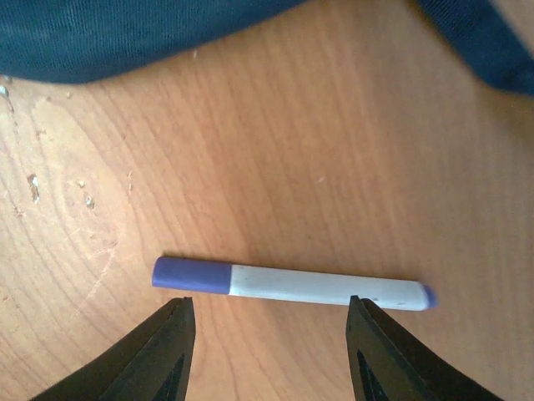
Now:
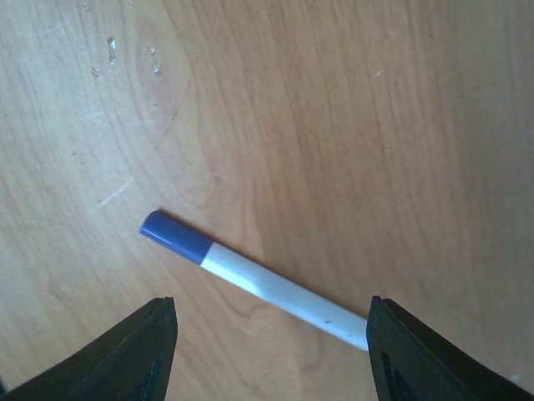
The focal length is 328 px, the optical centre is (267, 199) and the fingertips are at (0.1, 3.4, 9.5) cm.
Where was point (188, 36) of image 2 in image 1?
[120, 165]
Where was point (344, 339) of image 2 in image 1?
out of view
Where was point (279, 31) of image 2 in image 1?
[216, 150]
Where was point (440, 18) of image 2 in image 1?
[373, 124]
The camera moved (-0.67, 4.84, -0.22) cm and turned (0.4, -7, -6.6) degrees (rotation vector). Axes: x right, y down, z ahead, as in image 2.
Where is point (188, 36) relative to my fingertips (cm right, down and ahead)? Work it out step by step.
Match in image 1: (120, 165)
Lens distortion: small
With the camera's turn undone = (120, 165) rotated by (-0.4, 7, 6.6) degrees = (170, 155)
Shift in y = 155 - 36 = 119 px
Pixels from centre = 155 - 199 = -44 px
Depth = (focal length * move down - pixels from centre * move ahead) / shift = (328 * 4.84 - (-44) * (-0.22)) / 119 = (1587.52 - 9.68) / 119 = 1577.84 / 119 = 13.3 cm
Right of the camera = (x - centre x) * depth / focal length = (188 - 267) * 13.3 / 328 = -3.2 cm
Down from the camera = (y - centre y) * depth / focal length = (36 - 199) * 13.3 / 328 = -6.6 cm
Offset = (right, down, depth) - fingertips = (-3.2, -6.6, 13.3) - (0.1, 3.4, 9.5) = (-3.3, -10.0, 3.8) cm
Between the fingers? no
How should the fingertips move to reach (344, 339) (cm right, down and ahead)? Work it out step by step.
Match in image 1: out of view, so can't triangulate
Depth ≈ 15.6 cm
Right of the camera = (x - centre x) * depth / focal length = (344 - 267) * 15.6 / 328 = 3.7 cm
Down from the camera = (y - centre y) * depth / focal length = (339 - 199) * 15.6 / 328 = 6.7 cm
Offset = (right, down, depth) - fingertips = (3.7, 6.7, 15.6) - (0.1, 3.4, 9.5) = (3.6, 3.3, 6.1) cm
Between the fingers? no
